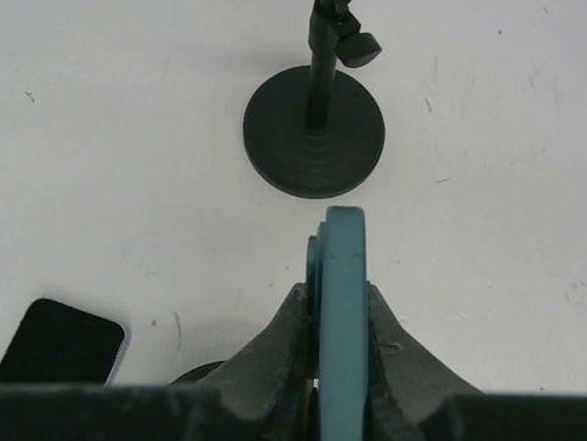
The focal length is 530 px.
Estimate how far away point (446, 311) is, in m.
0.394
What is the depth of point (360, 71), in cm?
45.0
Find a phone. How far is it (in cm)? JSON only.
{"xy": [64, 344], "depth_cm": 35.0}
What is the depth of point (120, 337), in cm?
35.4
